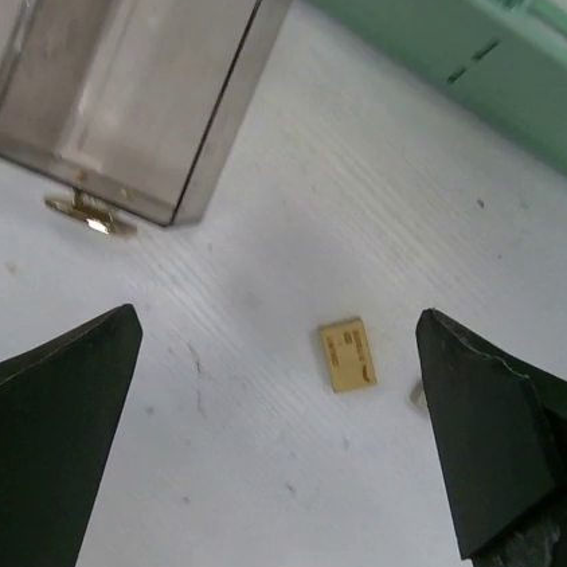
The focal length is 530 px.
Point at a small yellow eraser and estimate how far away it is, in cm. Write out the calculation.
Position in the image: (344, 340)
Edge pixels: (340, 323), (355, 388)
Size in the image = √((355 - 340)² + (388 - 323)²) = 67 px
Actual size ≈ 3.3 cm
Distance = focal length × actual size / size in the image = 530 × 3.3 / 67 = 26.1 cm
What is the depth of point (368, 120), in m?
0.254
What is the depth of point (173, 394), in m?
0.269
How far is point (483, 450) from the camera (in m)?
0.099
